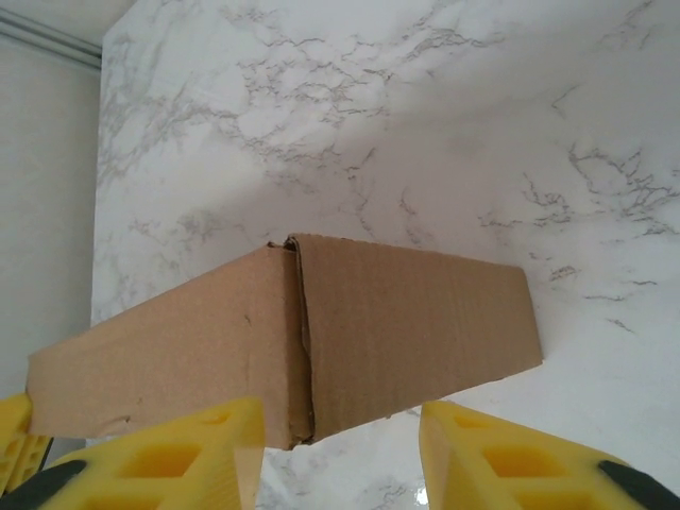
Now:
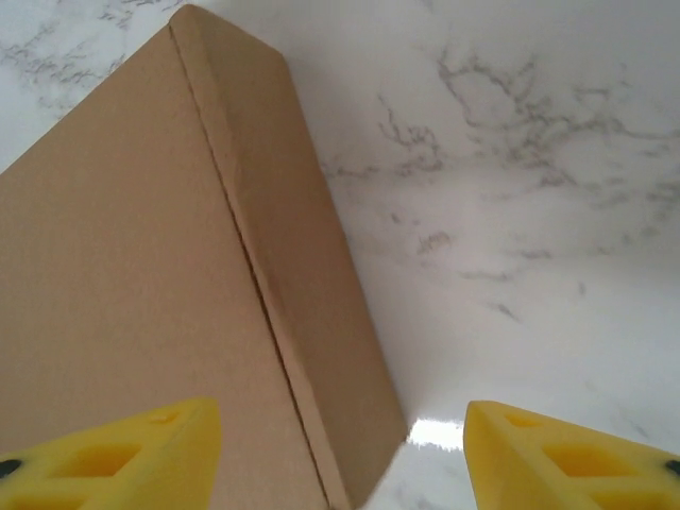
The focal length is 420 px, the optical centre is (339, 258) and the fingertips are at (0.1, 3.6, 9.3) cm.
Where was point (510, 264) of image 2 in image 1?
[624, 289]
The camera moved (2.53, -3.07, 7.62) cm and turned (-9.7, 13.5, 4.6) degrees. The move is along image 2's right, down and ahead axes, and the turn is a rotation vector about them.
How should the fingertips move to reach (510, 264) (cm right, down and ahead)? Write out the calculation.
Same point in image 1: (624, 289)
Lens distortion: small
With the camera's turn undone = (624, 289) rotated by (9.7, -13.5, -4.6) degrees = (497, 201)
Disparity in y = 201 - 264 = -63 px
Pixels from centre = 201 - 258 = -57 px
Depth = (focal length * move down - pixels from centre * move ahead) / disparity = (420 * (-3.07) - (-57) * 7.62) / (-63) = (-1289.4 - (-434.34)) / (-63) = -855.06 / (-63) = 13.6 cm
Right of the camera = (x - centre x) * depth / focal length = (510 - 339) * 13.6 / 420 = 5.5 cm
Down from the camera = (y - centre y) * depth / focal length = (264 - 258) * 13.6 / 420 = 0.2 cm
Offset = (right, down, depth) - fingertips = (5.5, 0.2, 13.6) - (0.1, 3.6, 9.3) = (5.4, -3.4, 4.3) cm
Between the fingers? no
